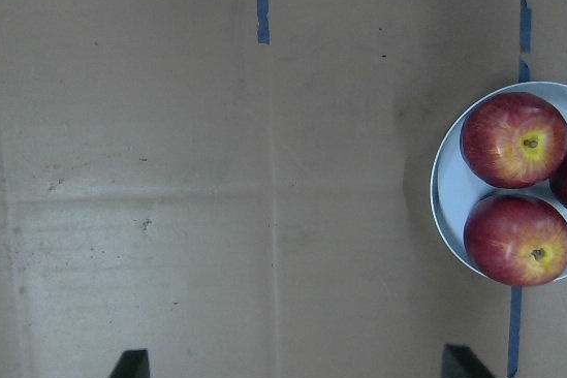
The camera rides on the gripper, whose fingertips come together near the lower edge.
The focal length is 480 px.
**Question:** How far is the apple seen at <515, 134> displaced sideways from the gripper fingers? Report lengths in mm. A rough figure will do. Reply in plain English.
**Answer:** For the fingers to line up with the apple seen at <515, 134>, the hand should shift 187 mm to the right.

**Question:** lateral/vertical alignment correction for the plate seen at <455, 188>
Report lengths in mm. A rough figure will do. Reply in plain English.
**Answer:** Before approaching the plate, the arm must first move 167 mm to the right and 28 mm up.

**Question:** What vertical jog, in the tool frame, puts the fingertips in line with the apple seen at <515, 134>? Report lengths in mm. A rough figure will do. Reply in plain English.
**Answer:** In the wrist camera image, the vertical offset of the apple seen at <515, 134> from the gripper's pointing line is 76 mm up.

